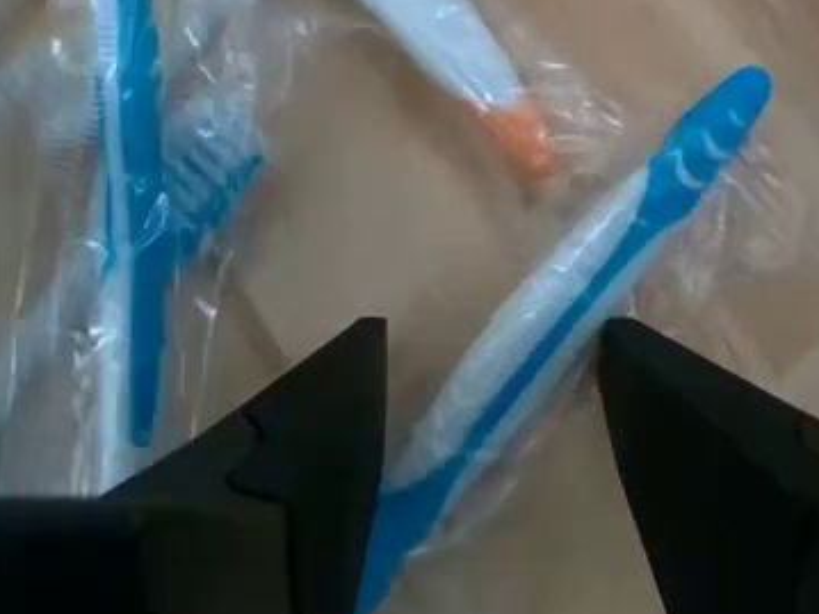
(1) Can you tell how far the blue-and-white toothbrush at (598, 297) is from the camera?
Solution: Close to 10.7 cm.
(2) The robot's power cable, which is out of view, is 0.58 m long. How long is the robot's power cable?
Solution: The robot's power cable is 0.58 m long.
(3) Gripper-frame vertical error to the blue-and-white toothbrush at (598, 297)?
Solution: 0.8 cm up relative to the gripper axis.
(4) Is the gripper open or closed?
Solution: It's open.
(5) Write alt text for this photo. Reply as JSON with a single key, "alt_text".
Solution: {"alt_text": "Black gripper fingers over toothbrushes in clear plastic wrappers on a light brown surface."}
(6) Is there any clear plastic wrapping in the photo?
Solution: Yes, there is.
